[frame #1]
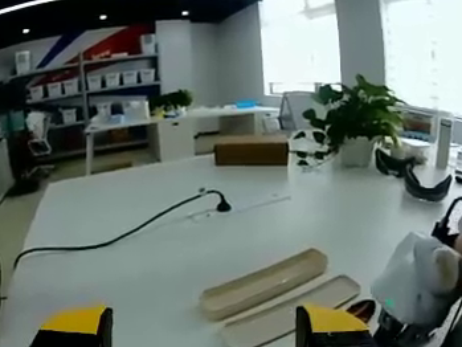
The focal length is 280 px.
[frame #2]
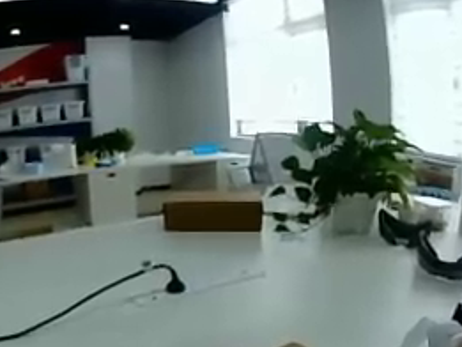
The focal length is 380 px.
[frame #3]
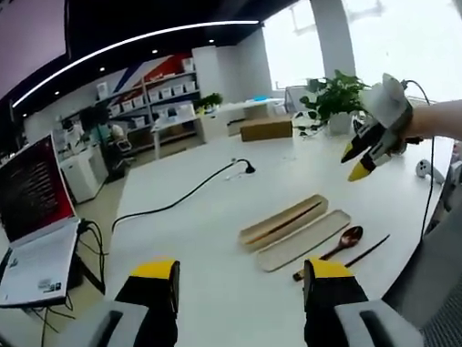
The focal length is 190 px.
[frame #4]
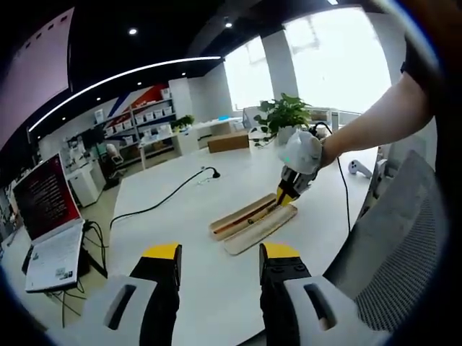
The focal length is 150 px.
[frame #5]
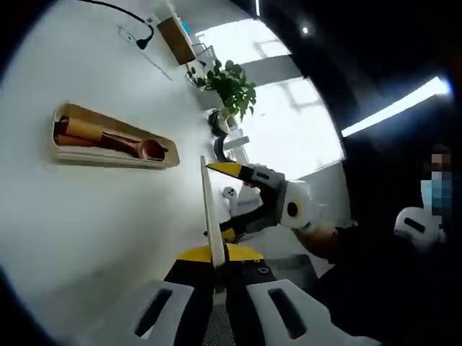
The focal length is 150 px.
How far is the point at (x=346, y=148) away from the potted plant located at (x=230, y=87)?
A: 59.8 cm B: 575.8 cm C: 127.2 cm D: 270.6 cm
D
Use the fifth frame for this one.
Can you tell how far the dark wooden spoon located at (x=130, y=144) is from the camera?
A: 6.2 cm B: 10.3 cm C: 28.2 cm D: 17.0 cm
D
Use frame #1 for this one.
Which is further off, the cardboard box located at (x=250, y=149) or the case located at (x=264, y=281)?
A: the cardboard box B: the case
A
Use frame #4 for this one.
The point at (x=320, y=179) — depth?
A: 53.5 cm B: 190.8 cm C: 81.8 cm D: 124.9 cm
A
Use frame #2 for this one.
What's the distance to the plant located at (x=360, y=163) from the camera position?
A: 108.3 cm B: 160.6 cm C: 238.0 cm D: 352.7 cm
A
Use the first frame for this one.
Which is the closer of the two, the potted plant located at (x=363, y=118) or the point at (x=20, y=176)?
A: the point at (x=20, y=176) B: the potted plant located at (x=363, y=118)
B
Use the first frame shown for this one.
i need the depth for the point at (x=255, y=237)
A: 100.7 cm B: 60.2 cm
B
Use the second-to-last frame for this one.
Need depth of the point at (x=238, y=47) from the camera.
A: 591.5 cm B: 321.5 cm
B
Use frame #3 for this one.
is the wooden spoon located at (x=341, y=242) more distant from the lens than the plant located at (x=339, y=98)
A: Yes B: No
B
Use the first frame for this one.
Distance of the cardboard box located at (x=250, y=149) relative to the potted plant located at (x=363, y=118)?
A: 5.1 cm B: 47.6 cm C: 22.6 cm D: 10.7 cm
B
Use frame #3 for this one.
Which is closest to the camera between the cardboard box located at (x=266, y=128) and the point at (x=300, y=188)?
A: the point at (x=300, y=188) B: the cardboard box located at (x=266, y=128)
A
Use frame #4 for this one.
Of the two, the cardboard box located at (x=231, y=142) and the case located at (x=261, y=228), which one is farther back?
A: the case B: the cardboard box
B
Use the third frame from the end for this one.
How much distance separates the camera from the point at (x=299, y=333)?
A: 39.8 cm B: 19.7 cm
B
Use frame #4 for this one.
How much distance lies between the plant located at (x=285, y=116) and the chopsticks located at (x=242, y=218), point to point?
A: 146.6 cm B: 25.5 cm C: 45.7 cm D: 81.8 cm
D
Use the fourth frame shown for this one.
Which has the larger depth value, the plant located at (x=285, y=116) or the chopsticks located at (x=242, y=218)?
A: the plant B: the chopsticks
A
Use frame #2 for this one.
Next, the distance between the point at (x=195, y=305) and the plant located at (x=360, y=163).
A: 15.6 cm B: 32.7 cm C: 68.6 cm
C
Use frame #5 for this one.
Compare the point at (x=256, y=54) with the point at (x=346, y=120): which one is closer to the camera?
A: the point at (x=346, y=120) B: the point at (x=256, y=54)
A
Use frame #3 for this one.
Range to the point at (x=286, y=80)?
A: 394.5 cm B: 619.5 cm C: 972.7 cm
A
